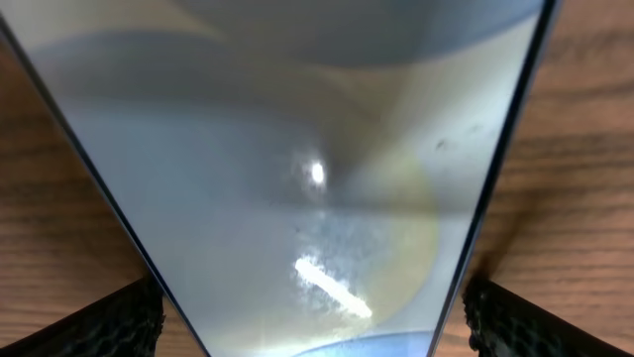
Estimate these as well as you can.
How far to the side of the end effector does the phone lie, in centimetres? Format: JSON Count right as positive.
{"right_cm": -0.4}

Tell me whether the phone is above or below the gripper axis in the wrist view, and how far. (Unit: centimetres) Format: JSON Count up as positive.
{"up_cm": 5.6}

